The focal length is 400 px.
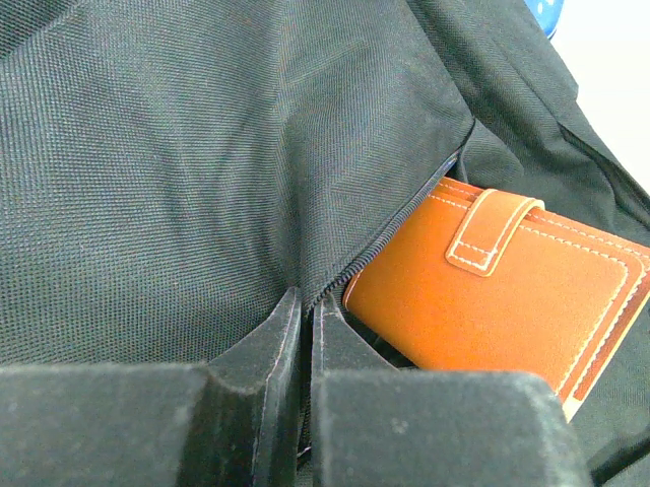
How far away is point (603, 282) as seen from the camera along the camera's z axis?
133mm

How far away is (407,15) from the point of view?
19.3 centimetres

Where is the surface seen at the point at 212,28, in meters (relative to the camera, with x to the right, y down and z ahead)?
(-0.045, -0.087, 0.155)

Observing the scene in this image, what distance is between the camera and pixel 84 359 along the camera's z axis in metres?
0.12

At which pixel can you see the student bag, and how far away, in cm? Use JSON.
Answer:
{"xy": [152, 152], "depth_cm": 13.6}

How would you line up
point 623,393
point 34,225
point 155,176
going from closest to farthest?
point 34,225
point 155,176
point 623,393

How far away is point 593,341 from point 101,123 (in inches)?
6.88

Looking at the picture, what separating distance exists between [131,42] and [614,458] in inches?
12.75

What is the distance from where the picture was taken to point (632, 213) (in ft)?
0.75

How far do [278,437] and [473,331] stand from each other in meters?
0.10

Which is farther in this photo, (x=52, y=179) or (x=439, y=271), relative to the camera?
(x=439, y=271)

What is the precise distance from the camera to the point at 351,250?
13.8 centimetres

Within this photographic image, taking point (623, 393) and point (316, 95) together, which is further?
point (623, 393)

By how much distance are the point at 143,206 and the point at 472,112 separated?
17.1 cm

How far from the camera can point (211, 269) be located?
0.14 metres

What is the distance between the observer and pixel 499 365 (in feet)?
0.47

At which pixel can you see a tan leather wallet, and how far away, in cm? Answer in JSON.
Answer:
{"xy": [498, 294], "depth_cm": 15.0}

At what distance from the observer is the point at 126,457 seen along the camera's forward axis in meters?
0.03

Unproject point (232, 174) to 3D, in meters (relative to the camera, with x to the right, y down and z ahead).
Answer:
(-0.037, -0.029, 0.155)
